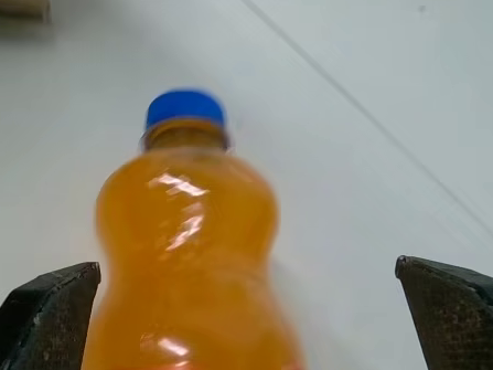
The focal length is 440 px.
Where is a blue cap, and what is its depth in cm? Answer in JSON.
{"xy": [178, 99], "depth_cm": 14.3}
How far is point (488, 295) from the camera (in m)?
0.073
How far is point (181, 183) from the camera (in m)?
0.117
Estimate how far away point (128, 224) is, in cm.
11.4
